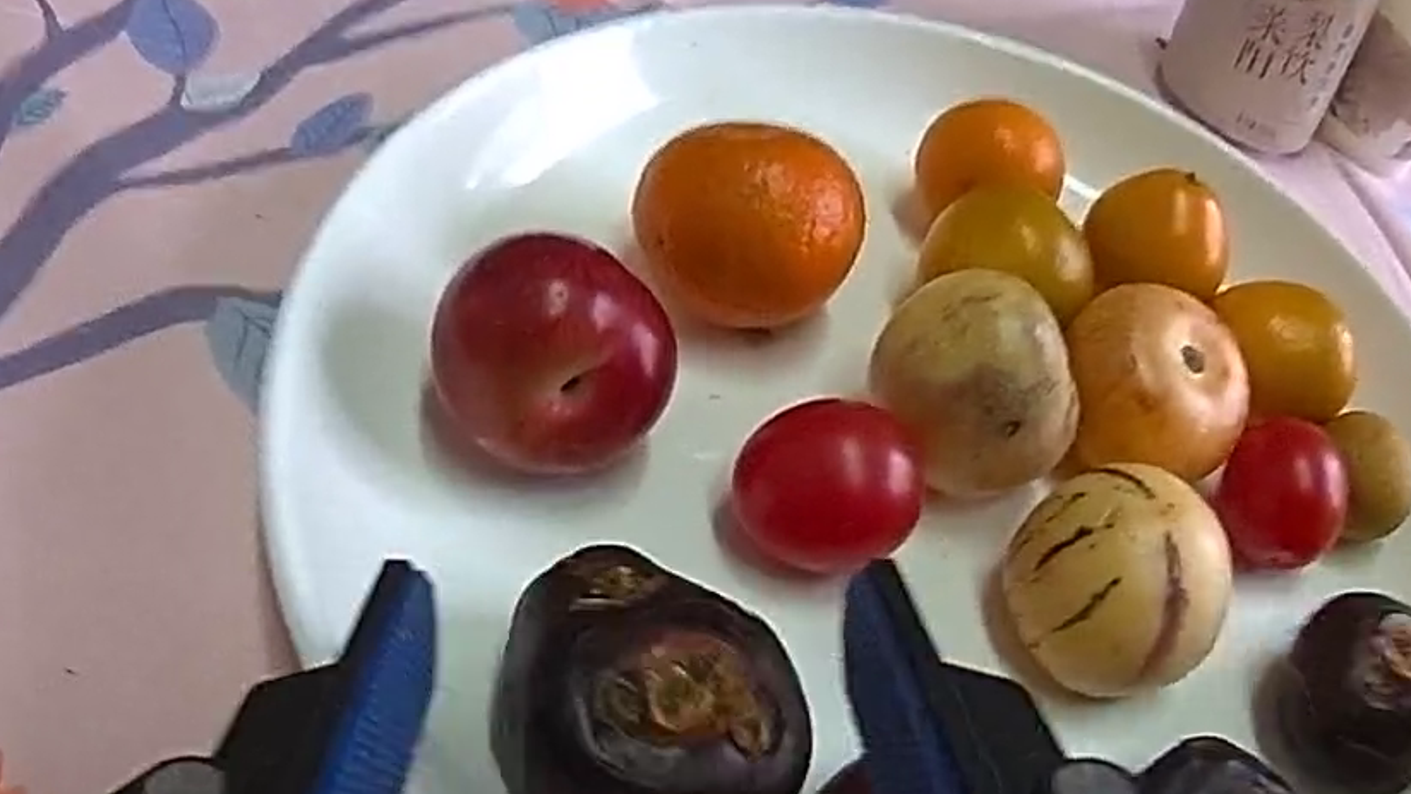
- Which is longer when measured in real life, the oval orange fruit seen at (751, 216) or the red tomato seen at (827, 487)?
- the oval orange fruit
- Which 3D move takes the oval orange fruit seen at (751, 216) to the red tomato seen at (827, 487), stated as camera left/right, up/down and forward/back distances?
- 0.9 centimetres to the right, 4.6 centimetres down and 2.9 centimetres back
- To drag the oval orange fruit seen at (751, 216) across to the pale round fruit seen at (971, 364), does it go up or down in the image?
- down
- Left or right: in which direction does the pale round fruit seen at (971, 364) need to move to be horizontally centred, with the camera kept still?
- left
